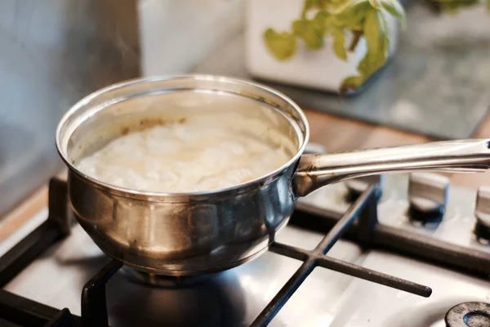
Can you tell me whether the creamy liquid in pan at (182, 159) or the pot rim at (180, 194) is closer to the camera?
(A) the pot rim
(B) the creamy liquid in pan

(A)

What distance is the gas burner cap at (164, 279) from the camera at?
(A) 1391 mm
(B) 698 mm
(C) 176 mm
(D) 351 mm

(B)

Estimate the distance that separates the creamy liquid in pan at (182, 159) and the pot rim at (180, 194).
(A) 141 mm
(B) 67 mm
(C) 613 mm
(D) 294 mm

(A)

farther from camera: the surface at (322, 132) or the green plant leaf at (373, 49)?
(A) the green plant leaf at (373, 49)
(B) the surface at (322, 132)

(B)

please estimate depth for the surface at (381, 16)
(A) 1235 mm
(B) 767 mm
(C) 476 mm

(B)

